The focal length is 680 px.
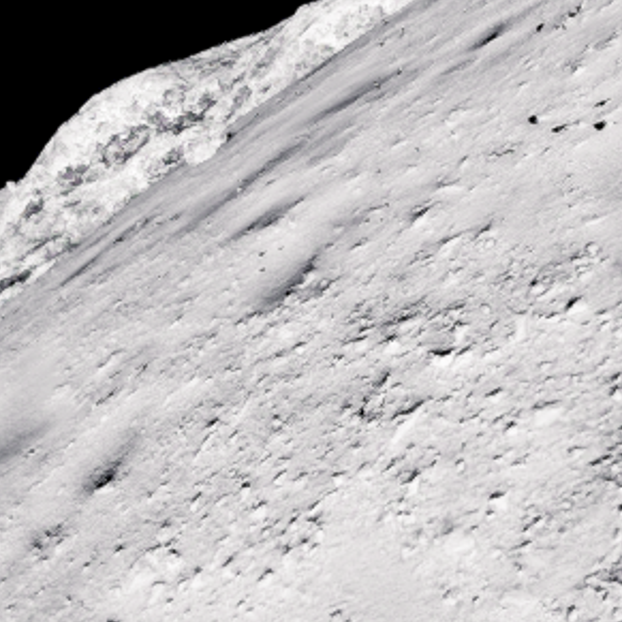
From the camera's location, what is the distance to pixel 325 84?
736cm

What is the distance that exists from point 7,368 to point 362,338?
3.77 m

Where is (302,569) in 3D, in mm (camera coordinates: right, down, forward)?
(-35, 871, 2557)

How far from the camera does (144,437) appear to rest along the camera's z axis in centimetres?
374

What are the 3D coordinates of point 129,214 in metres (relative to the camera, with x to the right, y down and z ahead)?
(-2.31, -1.26, 8.49)

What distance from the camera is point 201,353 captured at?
402 cm

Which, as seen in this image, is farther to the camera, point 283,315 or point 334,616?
point 283,315

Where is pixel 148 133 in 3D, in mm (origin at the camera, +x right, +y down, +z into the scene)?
(-2783, -3070, 11259)

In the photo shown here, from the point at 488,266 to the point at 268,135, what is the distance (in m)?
4.41

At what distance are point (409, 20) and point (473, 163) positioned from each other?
4.43 metres

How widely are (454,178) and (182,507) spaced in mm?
2206

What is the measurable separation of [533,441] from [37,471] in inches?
116

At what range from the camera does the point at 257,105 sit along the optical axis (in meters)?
9.91

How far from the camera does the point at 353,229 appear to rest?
4046mm

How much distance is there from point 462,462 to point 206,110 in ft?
31.9

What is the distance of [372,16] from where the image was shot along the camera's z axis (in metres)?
9.08

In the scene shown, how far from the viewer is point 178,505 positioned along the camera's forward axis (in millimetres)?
3185

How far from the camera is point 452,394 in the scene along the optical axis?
8.91ft

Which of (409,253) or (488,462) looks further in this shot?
(409,253)

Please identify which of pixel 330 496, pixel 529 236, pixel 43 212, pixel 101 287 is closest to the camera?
pixel 330 496

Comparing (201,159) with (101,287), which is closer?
(101,287)

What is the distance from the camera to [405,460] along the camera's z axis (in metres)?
2.63

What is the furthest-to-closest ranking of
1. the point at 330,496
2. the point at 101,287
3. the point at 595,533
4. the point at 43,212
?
the point at 43,212, the point at 101,287, the point at 330,496, the point at 595,533
